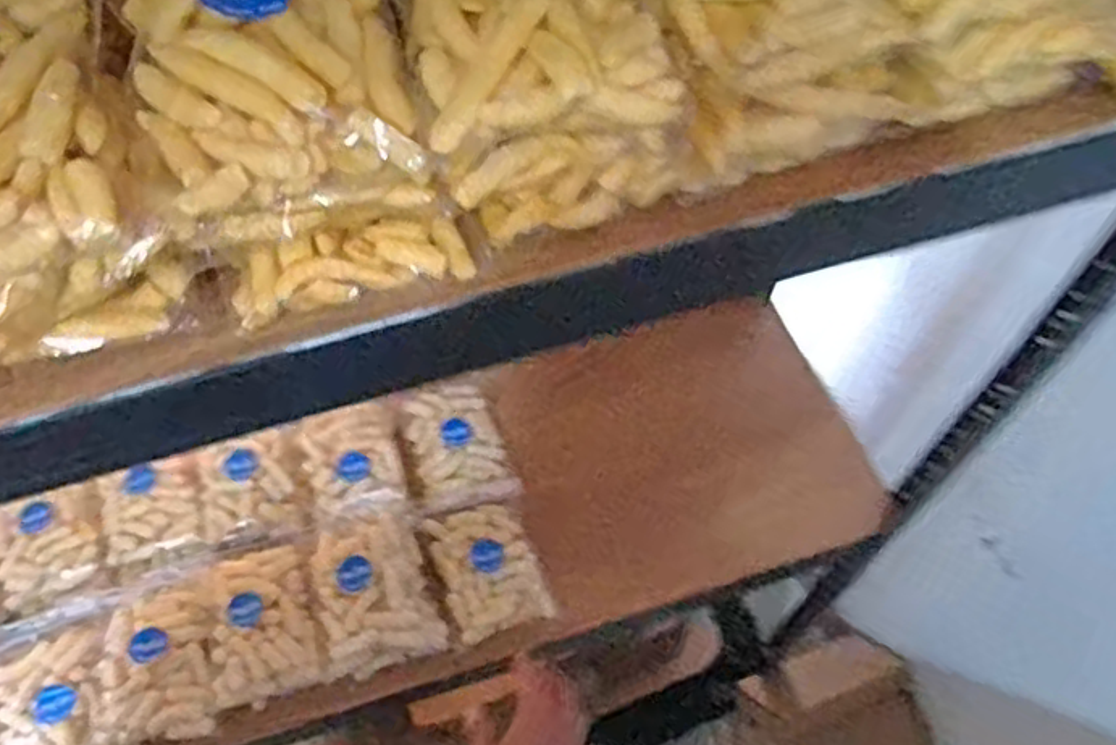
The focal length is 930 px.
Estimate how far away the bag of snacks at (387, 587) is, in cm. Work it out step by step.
Edges: (349, 523), (394, 666)
Actual size: about 12.4 cm
Size in the image = sqrt((394 - 349)^2 + (666 - 523)^2) = 150 px
Depth = focal length * actual size / size in the image = 930 * 12.4 / 150 = 76.9 cm
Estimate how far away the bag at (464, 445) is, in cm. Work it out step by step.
Edges: (436, 386), (472, 506)
Actual size: about 11.6 cm
Size in the image = sqrt((472 - 436)^2 + (506 - 386)^2) = 125 px
Depth = focal length * actual size / size in the image = 930 * 11.6 / 125 = 86.3 cm
